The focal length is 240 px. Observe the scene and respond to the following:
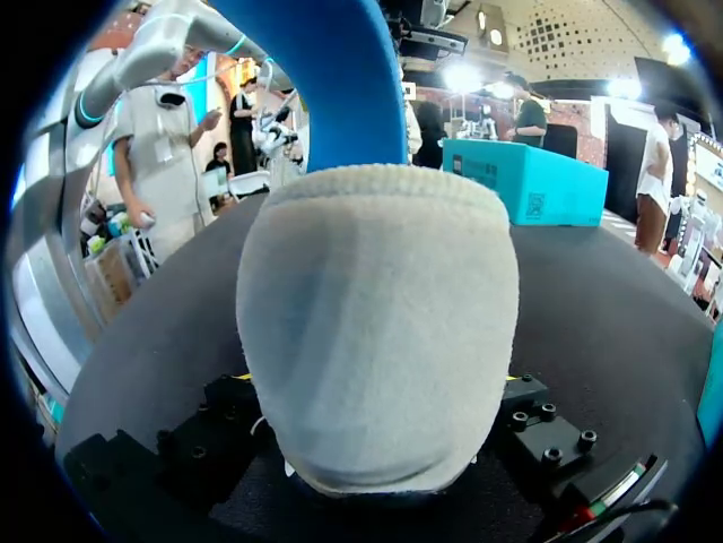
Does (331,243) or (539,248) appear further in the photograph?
(539,248)

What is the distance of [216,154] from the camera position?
99.47 inches

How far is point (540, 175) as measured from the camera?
30.3cm

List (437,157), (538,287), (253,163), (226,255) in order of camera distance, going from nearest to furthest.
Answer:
(538,287), (226,255), (437,157), (253,163)

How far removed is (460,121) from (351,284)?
538.1 cm

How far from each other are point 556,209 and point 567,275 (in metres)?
0.21

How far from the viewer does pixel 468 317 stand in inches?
1.75

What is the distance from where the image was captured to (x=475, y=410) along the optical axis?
0.155 ft

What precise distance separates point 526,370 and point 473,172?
1.497 ft

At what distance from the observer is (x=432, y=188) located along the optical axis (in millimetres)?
42

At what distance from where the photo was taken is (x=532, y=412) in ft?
0.20

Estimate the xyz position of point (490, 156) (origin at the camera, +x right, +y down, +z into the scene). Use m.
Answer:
(0.221, -0.237, 0.382)

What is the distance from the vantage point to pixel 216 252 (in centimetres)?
32.1

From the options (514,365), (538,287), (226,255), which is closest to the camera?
(514,365)

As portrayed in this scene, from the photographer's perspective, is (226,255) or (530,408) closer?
(530,408)

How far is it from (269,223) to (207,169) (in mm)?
3734

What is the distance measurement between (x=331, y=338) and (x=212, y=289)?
264 millimetres

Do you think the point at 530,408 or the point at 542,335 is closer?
the point at 530,408

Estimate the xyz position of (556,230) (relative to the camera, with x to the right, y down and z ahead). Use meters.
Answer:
(0.329, -0.089, 0.341)

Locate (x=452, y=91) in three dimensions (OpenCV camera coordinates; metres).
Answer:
(1.579, -3.943, 3.682)

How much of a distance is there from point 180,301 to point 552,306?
0.40 m

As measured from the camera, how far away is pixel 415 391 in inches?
1.66

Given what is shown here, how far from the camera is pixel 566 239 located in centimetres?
30.6
